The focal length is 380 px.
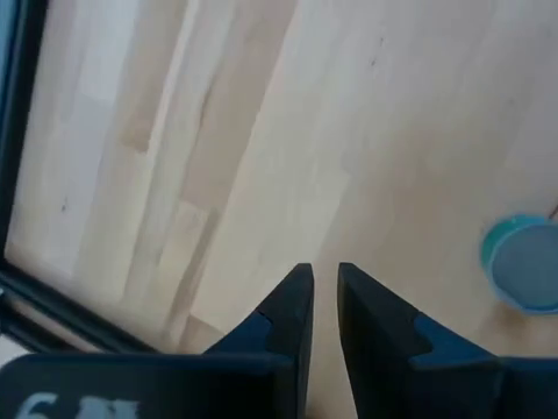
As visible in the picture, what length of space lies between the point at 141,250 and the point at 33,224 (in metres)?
0.143

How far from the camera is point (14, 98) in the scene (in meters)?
0.388

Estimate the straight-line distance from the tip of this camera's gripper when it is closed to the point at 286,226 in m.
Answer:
0.221

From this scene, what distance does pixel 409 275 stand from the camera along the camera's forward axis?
0.303 meters

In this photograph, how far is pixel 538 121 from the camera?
0.259 metres

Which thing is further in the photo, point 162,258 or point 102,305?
point 102,305

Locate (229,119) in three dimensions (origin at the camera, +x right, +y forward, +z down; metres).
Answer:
(-0.043, 0.331, -0.079)

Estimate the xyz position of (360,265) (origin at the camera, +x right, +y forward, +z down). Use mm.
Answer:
(69, 315, 47)

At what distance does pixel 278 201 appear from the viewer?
32.9 cm

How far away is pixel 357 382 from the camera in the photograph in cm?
8.3

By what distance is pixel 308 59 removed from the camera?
0.992 feet

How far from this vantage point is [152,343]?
1.299 ft

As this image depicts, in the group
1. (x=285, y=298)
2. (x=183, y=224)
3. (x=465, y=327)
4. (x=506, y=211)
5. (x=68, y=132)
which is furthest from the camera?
(x=68, y=132)

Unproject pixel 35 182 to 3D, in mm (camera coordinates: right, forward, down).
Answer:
(-264, 411, -30)

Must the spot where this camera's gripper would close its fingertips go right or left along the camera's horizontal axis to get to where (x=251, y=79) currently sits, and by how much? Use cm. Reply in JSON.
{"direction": "left", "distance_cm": 3.5}

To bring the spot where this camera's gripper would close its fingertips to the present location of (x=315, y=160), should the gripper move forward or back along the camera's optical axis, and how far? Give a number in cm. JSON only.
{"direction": "forward", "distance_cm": 20.4}

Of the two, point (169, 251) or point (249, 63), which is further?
point (169, 251)

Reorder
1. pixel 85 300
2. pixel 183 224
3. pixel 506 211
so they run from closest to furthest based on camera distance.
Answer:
1. pixel 506 211
2. pixel 183 224
3. pixel 85 300

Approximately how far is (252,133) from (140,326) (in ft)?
0.778

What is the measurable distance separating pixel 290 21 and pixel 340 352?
0.283 metres

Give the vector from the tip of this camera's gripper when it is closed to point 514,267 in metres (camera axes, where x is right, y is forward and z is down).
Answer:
(0.149, 0.143, 0.019)

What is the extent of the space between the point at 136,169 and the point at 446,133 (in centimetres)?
28.0

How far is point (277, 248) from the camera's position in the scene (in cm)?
33.6

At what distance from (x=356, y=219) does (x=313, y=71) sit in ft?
0.409

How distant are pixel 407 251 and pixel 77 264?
34.3 centimetres

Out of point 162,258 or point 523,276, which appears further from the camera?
point 162,258

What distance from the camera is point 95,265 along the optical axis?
0.404m
